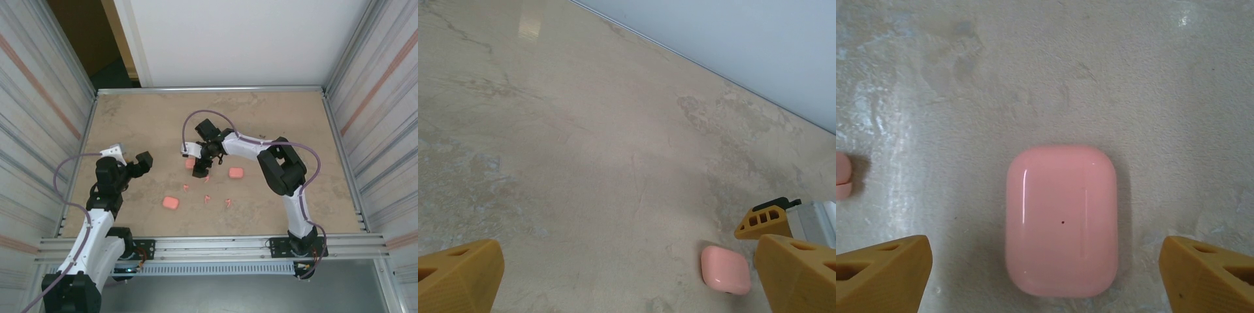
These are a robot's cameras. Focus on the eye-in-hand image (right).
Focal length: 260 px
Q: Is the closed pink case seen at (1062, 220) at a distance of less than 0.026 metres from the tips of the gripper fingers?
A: yes
